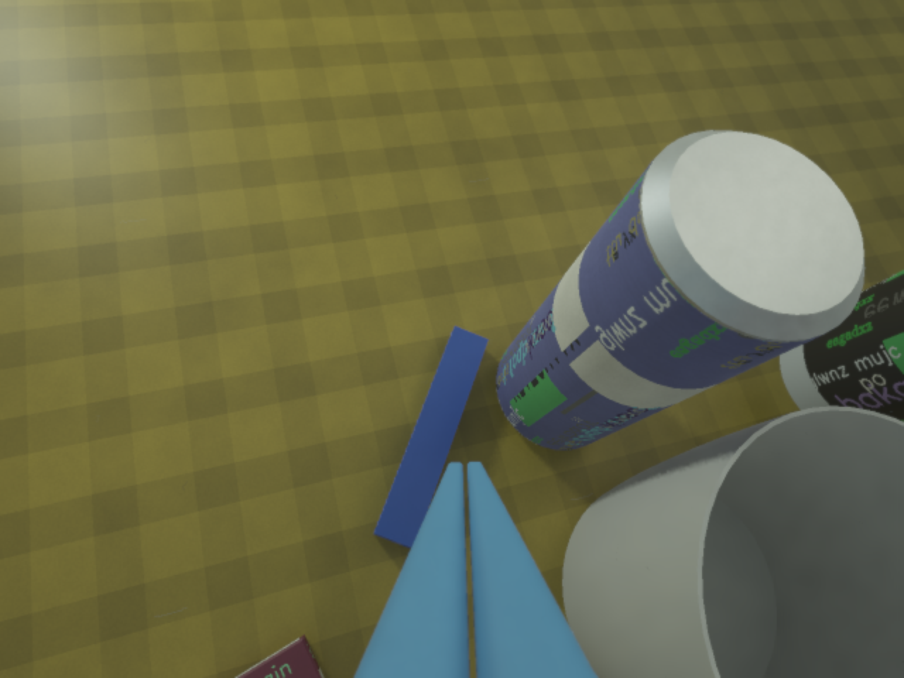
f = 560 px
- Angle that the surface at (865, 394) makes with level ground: 90 deg
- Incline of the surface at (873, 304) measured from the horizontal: 89 deg
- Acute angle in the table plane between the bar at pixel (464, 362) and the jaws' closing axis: 69 deg
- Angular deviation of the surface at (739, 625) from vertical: 90 deg
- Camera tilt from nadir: 23 deg
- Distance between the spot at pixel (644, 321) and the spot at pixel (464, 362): 0.109 m
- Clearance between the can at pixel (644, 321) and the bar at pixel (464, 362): 0.008 m
